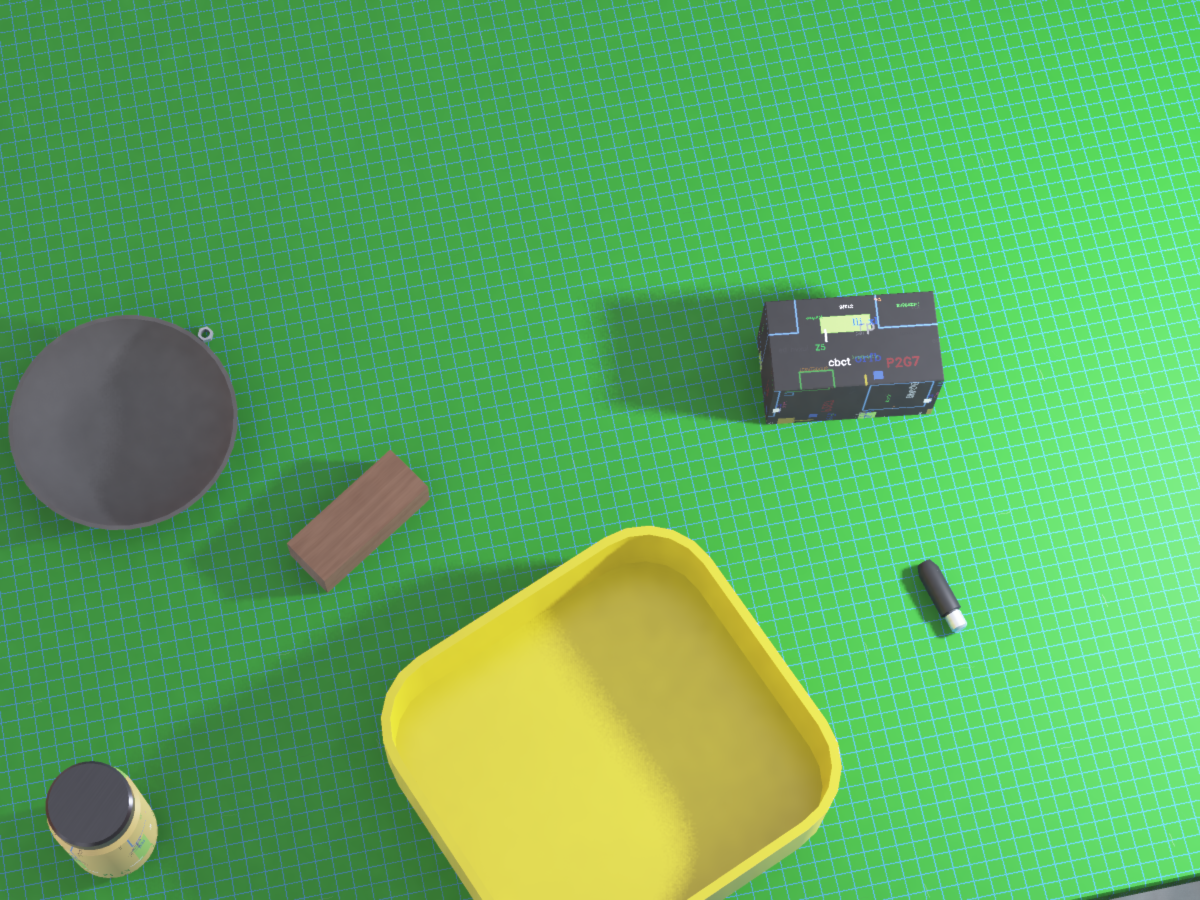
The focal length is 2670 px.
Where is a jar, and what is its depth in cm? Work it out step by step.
Pixel: (101, 819)
Endpoints: (67, 850), (136, 787)
Span in pixels = √((136 - 67)² + (850 - 787)²) = 93 px
Real span ≈ 5.9 cm
Distance = focal length · real span / span in pixels = 2670 · 5.9 / 93 = 169.4 cm
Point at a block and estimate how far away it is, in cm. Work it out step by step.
Pixel: (358, 521)
Endpoints: (305, 569), (412, 471)
Span in pixels = √((412 - 305)² + (569 - 471)²) = 145 px
Real span ≈ 10.1 cm
Distance = focal length · real span / span in pixels = 2670 · 10.1 / 145 = 186.0 cm
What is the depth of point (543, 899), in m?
1.787
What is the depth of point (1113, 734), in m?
1.835
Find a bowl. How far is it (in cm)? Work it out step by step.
Pixel: (123, 422)
Endpoints: (43, 502), (203, 342)
Span in pixels = √((203 - 43)² + (502 - 342)²) = 226 px
Real span ≈ 15.7 cm
Distance = focal length · real span / span in pixels = 2670 · 15.7 / 226 = 185.5 cm
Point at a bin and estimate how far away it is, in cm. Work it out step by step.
Pixel: (612, 735)
Endpoints: (447, 859), (772, 645)
Span in pixels = √((772 - 447)² + (859 - 645)²) = 389 px
Real span ≈ 25.8 cm
Distance = focal length · real span / span in pixels = 2670 · 25.8 / 389 = 177.1 cm
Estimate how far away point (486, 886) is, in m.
1.789
